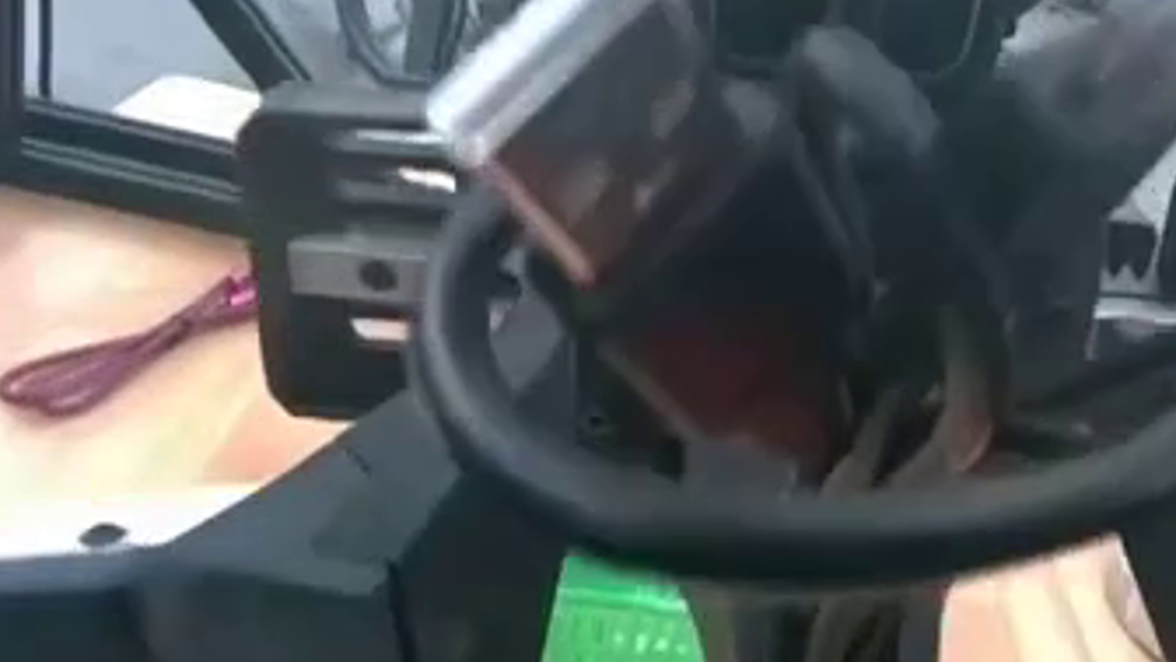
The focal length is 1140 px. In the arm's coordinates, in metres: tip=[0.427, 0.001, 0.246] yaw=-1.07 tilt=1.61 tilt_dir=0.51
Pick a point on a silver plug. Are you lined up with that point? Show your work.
Silver plug: at (579, 103)
Where the gripper would land, going straight down: (789, 640)
Error right in the picture ~ -0.031 m
Error up in the picture ~ -0.019 m (as if seen from straight overhead; perspective puts the point's pixel above the landing spot)
Picture right, in the arm's axes = (cos(yaw), sin(yaw)) = (cos(-1.07), sin(-1.07)) = (0.480, -0.877)
Picture up, in the arm's axes = (-sin(yaw), cos(yaw)) = (0.877, 0.480)
Move = error right * picture right + error up * picture up = -0.031 * (0.480, -0.877) + (-0.019) * (0.877, 0.480) = (-0.032, 0.018) m
New position = tip + move = (0.427, 0.001) + (-0.032, 0.018) = (0.395, 0.019) m
Distance to move = sqrt((-0.032)**2 + 0.018**2) = 0.037 m
Lined up (within 0.02 m)? 0.037 >= 0.02, so no
